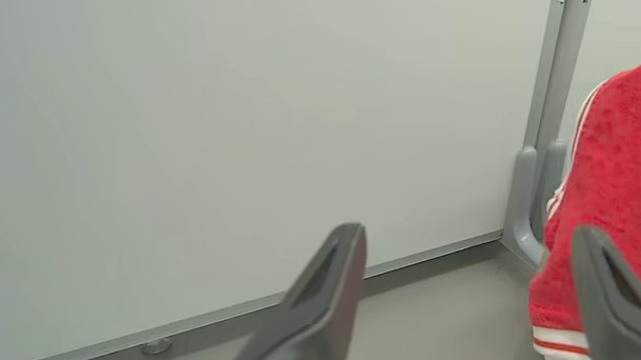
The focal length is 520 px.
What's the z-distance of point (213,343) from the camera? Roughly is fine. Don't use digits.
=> Seven hundred sixty-three millimetres.
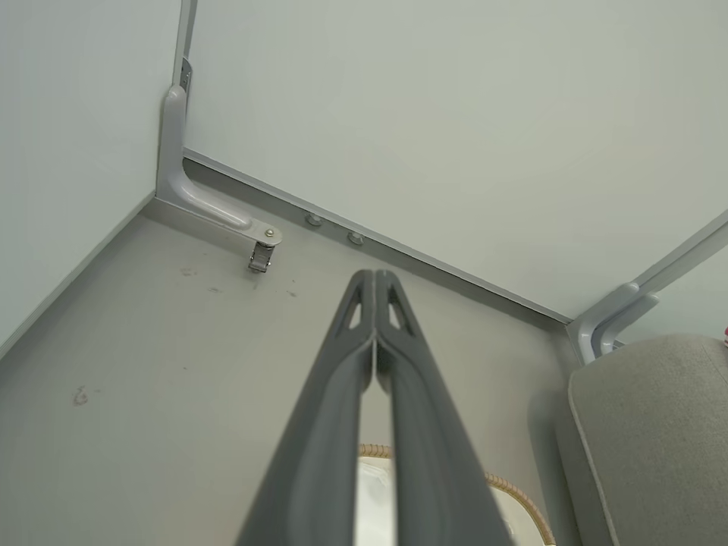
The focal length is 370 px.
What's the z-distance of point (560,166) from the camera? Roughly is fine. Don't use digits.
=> Six hundred twenty-four millimetres.
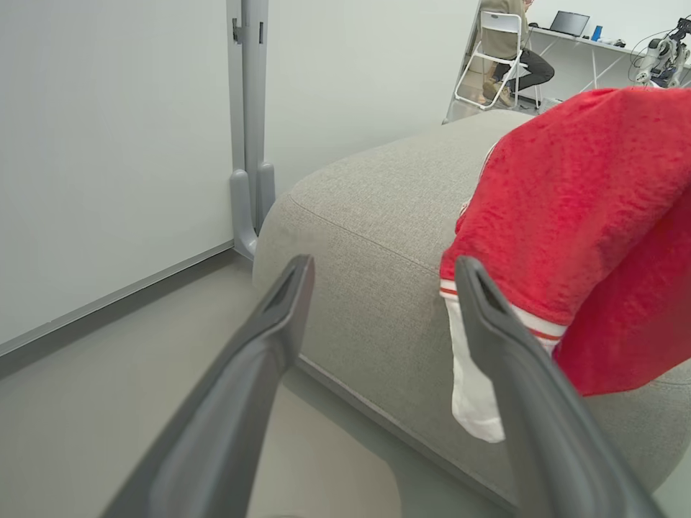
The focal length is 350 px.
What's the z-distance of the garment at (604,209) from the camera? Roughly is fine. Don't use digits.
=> One hundred ninety-six millimetres.
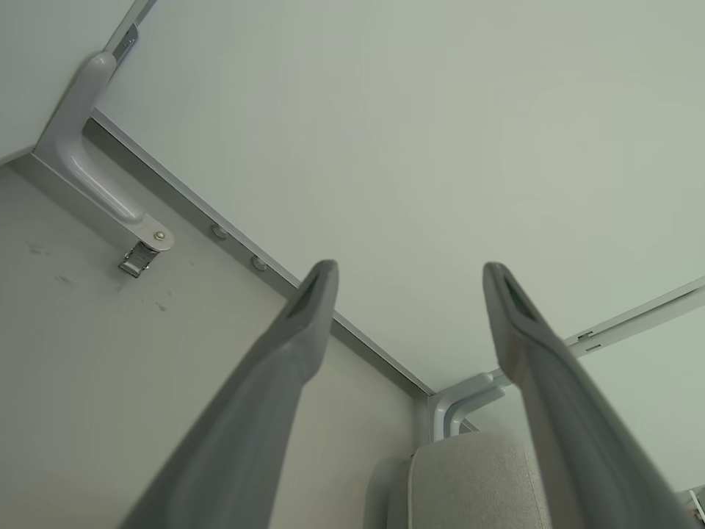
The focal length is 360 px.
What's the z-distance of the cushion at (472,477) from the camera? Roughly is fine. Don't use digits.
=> Five hundred sixty-nine millimetres.
